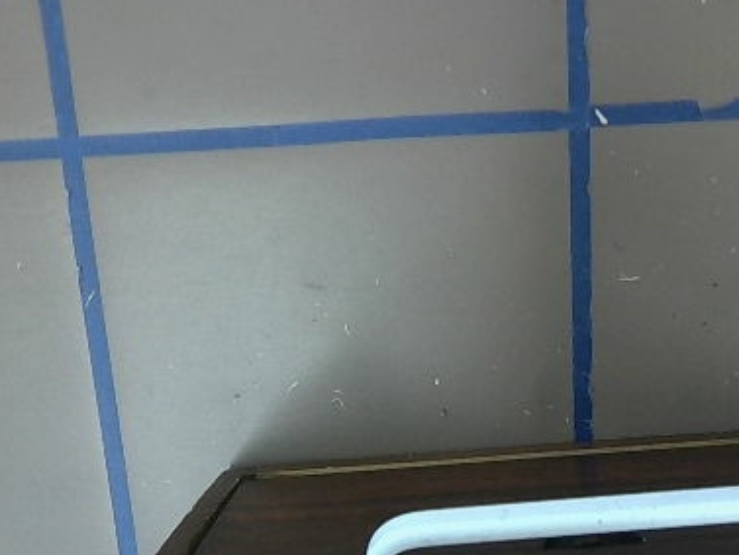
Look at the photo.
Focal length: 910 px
Please report the distance between the lens and the spot at [389, 12]. Roughly 443 millimetres
Do you think the spot at [592, 536] or the spot at [451, 199] is closer to the camera? The spot at [592, 536]
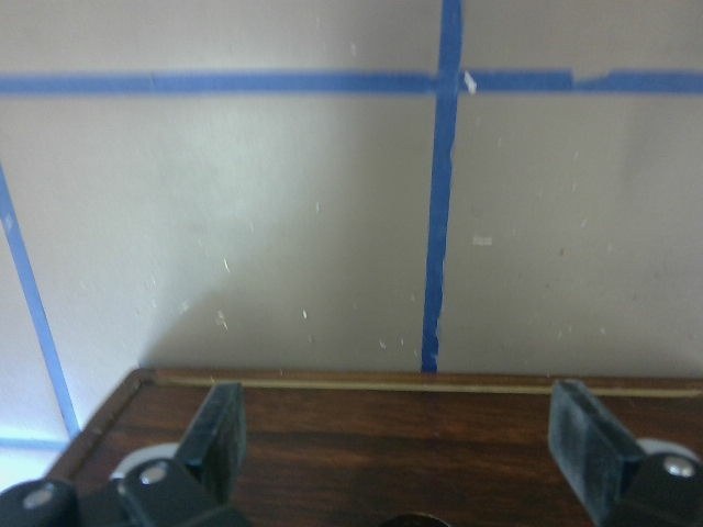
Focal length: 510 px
Please report the distance between the lens and the spot at [68, 432]. Roughly 343 millimetres
Do you think the spot at [504, 343] or the spot at [302, 19] is closer to the camera? The spot at [302, 19]
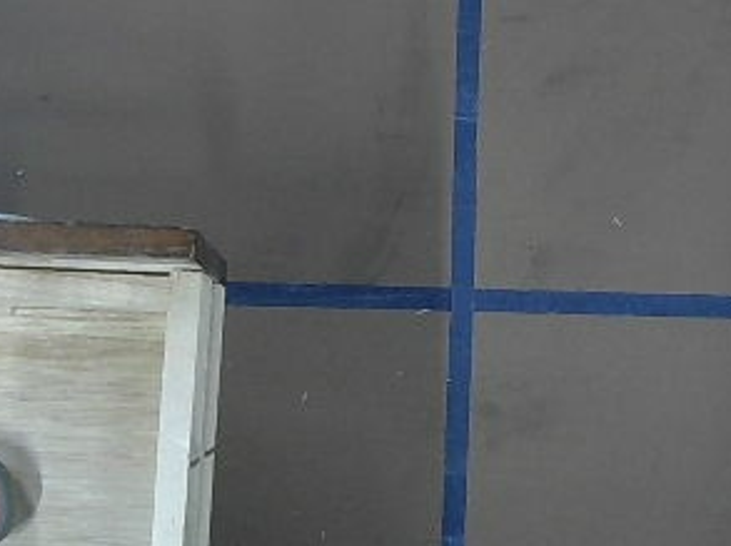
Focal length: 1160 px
Please report the distance between the lens and the spot at [180, 76]. Roughly 493 millimetres
Do you think the spot at [470, 539] or the spot at [66, 307] is closer to the camera? The spot at [66, 307]
